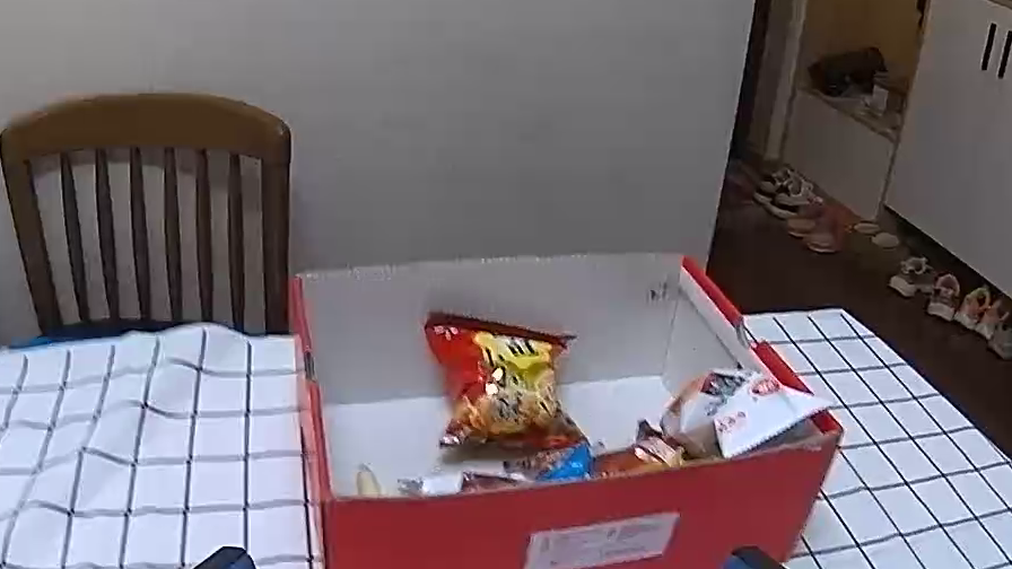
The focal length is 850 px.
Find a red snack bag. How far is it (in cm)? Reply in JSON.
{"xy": [502, 371], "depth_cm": 53.9}
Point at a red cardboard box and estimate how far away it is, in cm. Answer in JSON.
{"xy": [646, 321], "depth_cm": 61.2}
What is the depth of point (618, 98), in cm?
131.5
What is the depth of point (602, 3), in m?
1.212
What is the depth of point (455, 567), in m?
0.406
